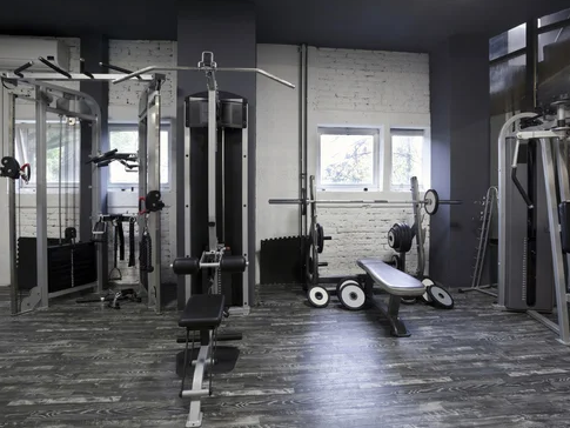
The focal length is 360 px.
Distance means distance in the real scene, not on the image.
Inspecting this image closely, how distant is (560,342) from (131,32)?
5243 millimetres

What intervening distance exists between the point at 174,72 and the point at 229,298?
281 cm

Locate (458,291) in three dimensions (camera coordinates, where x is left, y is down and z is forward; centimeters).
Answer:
(-204, 90, 417)

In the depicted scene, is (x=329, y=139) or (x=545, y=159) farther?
(x=329, y=139)

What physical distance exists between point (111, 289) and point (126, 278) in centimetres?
34

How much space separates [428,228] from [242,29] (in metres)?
3.32

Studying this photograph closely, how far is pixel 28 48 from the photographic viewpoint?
419 cm

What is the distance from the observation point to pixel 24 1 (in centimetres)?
365

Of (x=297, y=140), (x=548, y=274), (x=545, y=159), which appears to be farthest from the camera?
(x=297, y=140)

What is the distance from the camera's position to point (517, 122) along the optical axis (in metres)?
3.76

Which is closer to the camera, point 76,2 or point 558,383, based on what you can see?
point 558,383

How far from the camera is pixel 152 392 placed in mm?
2031

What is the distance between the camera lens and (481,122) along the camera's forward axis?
14.1 ft

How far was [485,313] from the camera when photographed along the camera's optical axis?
11.2ft

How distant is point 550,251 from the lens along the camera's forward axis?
337 cm

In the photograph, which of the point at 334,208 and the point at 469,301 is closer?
the point at 469,301

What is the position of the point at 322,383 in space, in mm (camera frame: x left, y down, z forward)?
(-223, 999, 2113)

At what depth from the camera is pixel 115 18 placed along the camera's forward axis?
394cm

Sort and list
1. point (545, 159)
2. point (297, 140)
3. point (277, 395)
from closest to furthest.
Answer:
point (277, 395)
point (545, 159)
point (297, 140)

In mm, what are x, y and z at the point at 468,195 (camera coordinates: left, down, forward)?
(-2224, -221, 4310)

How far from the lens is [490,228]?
432cm

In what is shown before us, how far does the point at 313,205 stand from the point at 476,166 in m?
2.09

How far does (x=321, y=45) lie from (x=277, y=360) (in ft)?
12.6
